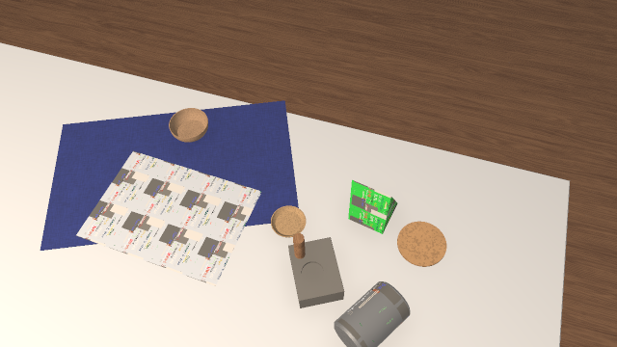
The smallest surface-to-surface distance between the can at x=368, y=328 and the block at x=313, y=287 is 2.6 centimeters.
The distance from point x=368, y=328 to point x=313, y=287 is 12.0 centimeters.
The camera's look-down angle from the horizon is 57 degrees.
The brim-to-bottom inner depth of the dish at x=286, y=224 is 0.8 centimeters.
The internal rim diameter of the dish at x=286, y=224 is 6.4 centimeters.
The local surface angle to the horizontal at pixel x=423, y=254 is 0 degrees.
